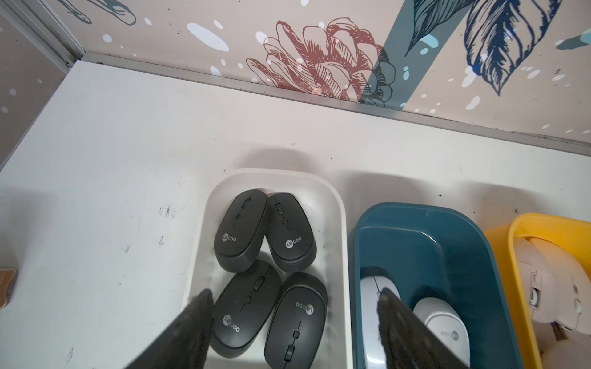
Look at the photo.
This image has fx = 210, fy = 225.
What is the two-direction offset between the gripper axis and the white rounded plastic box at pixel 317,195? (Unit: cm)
3.1 centimeters right, 5.1 centimeters down.
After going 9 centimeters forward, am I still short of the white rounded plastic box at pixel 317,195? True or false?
True.
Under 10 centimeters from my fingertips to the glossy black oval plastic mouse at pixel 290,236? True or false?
False.
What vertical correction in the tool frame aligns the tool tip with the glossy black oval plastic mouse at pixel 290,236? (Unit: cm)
8.6 centimeters down.
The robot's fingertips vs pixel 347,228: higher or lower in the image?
Lower.
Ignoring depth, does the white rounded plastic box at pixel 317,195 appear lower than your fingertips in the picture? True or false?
False.
